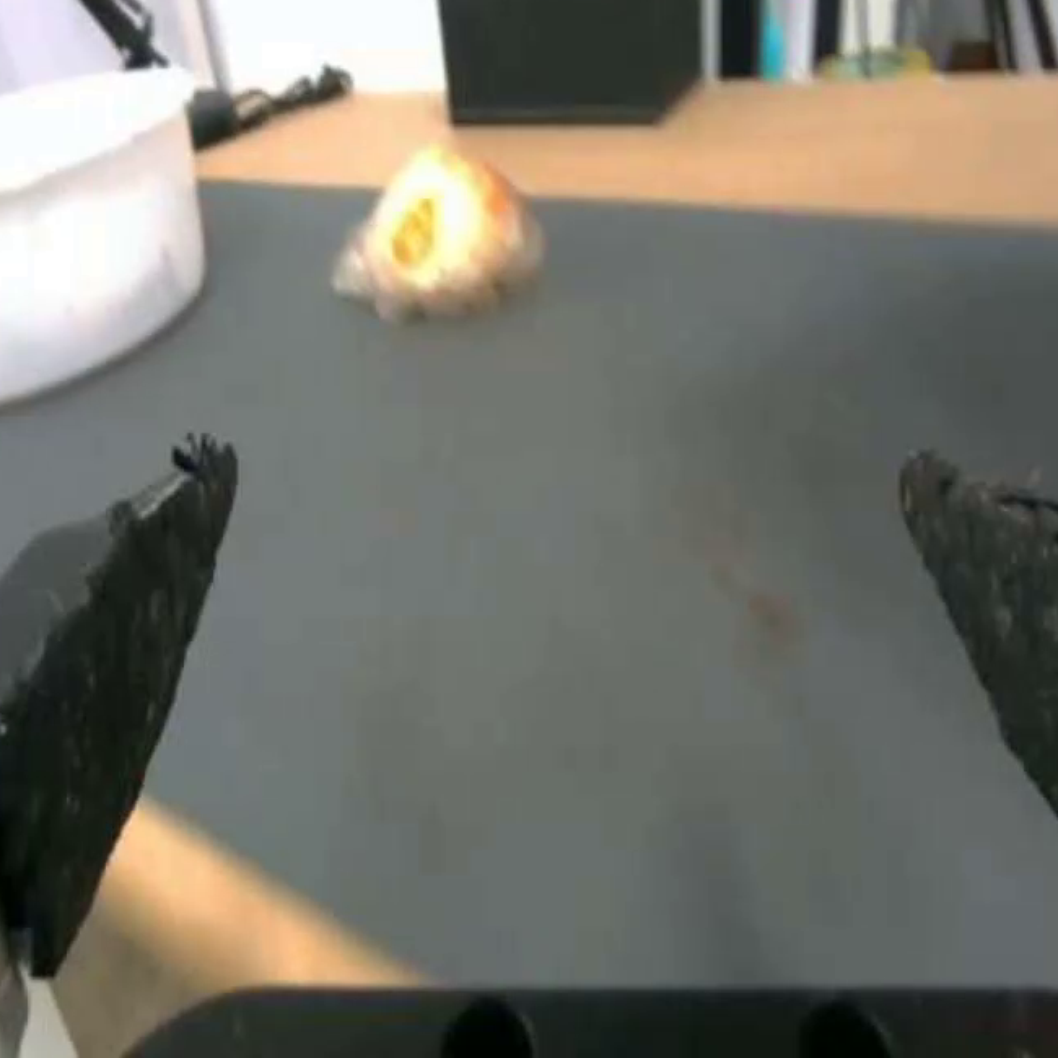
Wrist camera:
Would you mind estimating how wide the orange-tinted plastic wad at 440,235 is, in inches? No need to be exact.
It measures about 3in.
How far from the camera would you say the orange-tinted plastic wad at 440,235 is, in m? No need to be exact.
Somewhere near 0.41m.
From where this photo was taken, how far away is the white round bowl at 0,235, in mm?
It's about 384mm away.
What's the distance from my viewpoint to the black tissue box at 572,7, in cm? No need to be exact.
About 63cm from the camera.
